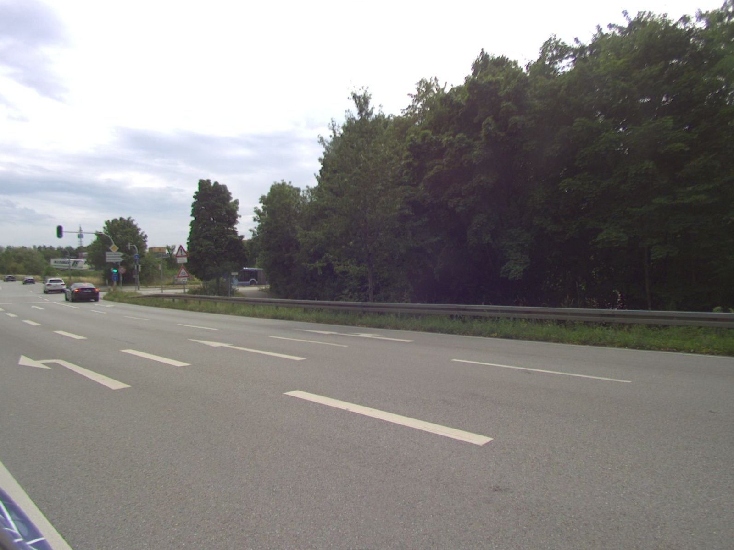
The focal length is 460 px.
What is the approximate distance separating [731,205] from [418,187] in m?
11.8

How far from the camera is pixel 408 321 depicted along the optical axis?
1502 centimetres

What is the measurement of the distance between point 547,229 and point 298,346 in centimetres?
1203

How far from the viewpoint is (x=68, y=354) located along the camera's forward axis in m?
9.93

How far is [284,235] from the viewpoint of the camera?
3975 cm

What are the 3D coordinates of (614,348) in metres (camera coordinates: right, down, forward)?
(5.40, 1.55, 10.05)

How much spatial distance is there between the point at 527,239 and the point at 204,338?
39.7 feet

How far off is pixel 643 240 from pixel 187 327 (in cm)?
1802

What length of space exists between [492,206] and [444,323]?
6549 millimetres

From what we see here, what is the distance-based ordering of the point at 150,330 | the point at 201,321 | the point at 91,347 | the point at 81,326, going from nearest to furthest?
1. the point at 91,347
2. the point at 150,330
3. the point at 81,326
4. the point at 201,321

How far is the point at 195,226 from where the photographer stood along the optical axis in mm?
44089

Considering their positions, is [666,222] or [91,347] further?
[666,222]

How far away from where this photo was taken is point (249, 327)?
16132 mm

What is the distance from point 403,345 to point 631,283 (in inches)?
567

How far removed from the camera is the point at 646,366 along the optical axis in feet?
26.0

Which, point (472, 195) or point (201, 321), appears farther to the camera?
point (201, 321)

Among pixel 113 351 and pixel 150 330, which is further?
pixel 150 330

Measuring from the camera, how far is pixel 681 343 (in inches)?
379

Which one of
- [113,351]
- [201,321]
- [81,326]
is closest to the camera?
[113,351]

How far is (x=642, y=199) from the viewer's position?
1574cm

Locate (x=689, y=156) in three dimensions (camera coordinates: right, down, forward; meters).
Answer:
(10.81, -3.88, 15.51)

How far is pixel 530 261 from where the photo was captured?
56.2ft

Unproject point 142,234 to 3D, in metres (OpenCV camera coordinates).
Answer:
(-36.78, -6.43, 74.33)
